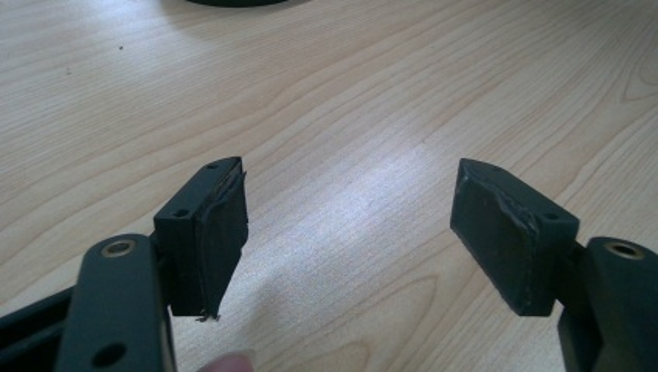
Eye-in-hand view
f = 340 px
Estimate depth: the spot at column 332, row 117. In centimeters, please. 18.3 centimeters
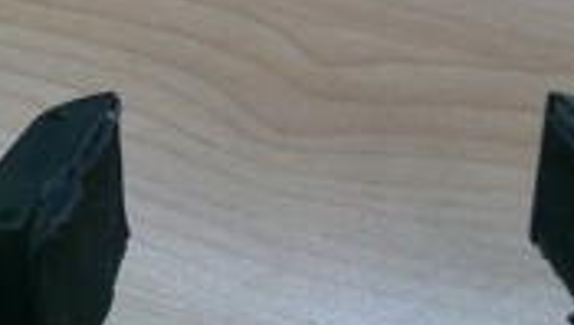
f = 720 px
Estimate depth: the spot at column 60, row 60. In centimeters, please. 20.6 centimeters
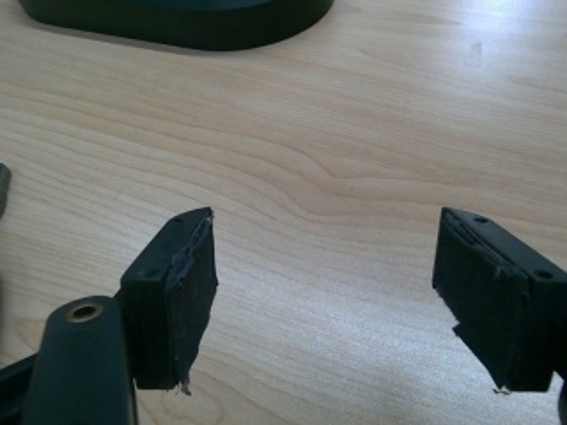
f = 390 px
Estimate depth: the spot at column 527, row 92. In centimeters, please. 21.8 centimeters
